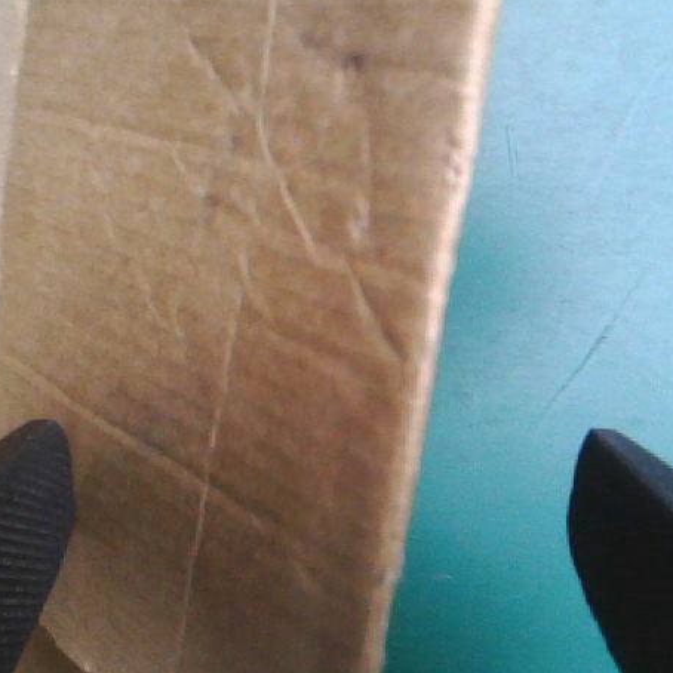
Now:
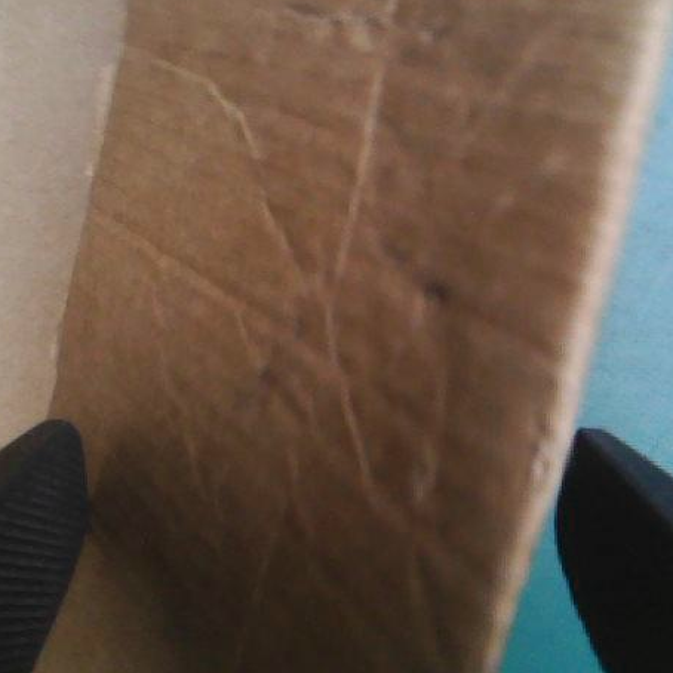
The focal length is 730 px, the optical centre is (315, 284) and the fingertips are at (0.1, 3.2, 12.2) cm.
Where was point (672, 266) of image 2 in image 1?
[620, 141]
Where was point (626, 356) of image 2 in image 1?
[582, 232]
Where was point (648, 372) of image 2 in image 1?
[604, 245]
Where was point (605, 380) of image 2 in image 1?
[565, 256]
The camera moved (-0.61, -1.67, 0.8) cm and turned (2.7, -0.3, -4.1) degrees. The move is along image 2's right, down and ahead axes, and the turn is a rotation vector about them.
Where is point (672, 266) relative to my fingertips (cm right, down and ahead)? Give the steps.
In image 1: (620, 141)
Lens distortion: small
Corrected for the turn = (620, 141) rotated by (-2.7, 0.3, 4.1) degrees = (630, 198)
Shift in y = 198 - 266 = -68 px
Pixels from centre = 198 - 284 = -86 px
Depth = (focal length · move down - pixels from centre · move ahead) / shift = (730 · (-1.67) - (-86) · 0.8) / (-68) = (-1219.1 - (-68.8)) / (-68) = -1150.3 / (-68) = 16.9 cm
Right of the camera = (x - centre x) · depth / focal length = (672 - 315) · 16.9 / 730 = 8.3 cm
Down from the camera = (y - centre y) · depth / focal length = (266 - 284) · 16.9 / 730 = -0.4 cm
From the fingertips = (right, down, depth) - fingertips = (8.3, -0.4, 16.9) - (0.1, 3.2, 12.2) = (8.2, -3.6, 4.7) cm
Would the fingertips close on that exact spot? no
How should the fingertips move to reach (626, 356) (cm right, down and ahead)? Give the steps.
In image 1: (582, 232)
Lens distortion: small
Corrected for the turn = (582, 232) rotated by (-2.7, 0.3, 4.1) degrees = (588, 286)
Shift in y = 286 - 356 = -70 px
Pixels from centre = 286 - 284 = 2 px
Depth = (focal length · move down - pixels from centre · move ahead) / shift = (730 · (-1.67) - 2 · 0.8) / (-70) = (-1219.1 - 1.6) / (-70) = -1220.7 / (-70) = 17.4 cm
Right of the camera = (x - centre x) · depth / focal length = (626 - 315) · 17.4 / 730 = 7.4 cm
Down from the camera = (y - centre y) · depth / focal length = (356 - 284) · 17.4 / 730 = 1.7 cm
From the fingertips = (right, down, depth) - fingertips = (7.4, 1.7, 17.4) - (0.1, 3.2, 12.2) = (7.3, -1.5, 5.2) cm
Would the fingertips close on that exact spot? no
